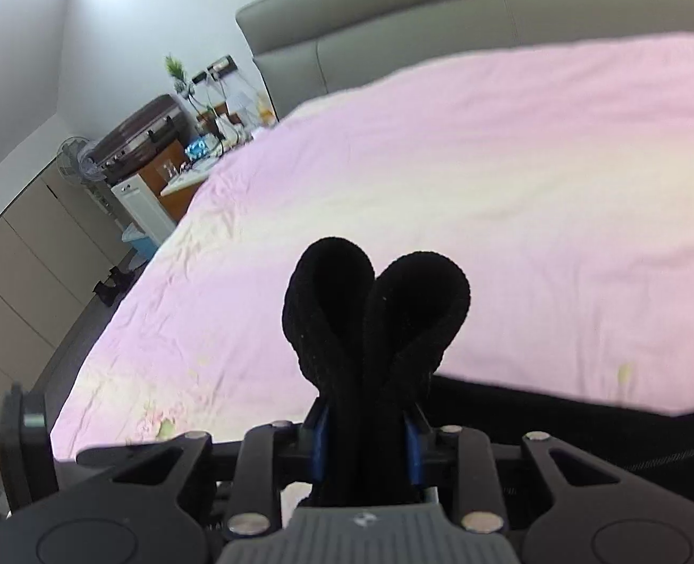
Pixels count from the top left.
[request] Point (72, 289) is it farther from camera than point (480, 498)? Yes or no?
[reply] yes
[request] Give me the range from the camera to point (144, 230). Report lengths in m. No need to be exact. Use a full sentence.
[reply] The camera is separated from point (144, 230) by 2.2 m.
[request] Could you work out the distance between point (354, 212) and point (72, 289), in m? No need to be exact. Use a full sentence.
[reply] Between point (354, 212) and point (72, 289), the distance is 3.3 m.
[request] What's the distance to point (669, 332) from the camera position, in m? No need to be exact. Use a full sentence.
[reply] The distance between the lens and point (669, 332) is 0.3 m.
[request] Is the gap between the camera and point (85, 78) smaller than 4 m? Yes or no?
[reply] yes
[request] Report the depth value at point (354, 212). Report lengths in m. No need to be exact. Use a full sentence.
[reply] In this image, the depth of point (354, 212) is roughly 0.7 m.
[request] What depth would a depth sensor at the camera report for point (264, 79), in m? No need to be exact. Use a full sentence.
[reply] Point (264, 79) sits 1.5 m from the camera.
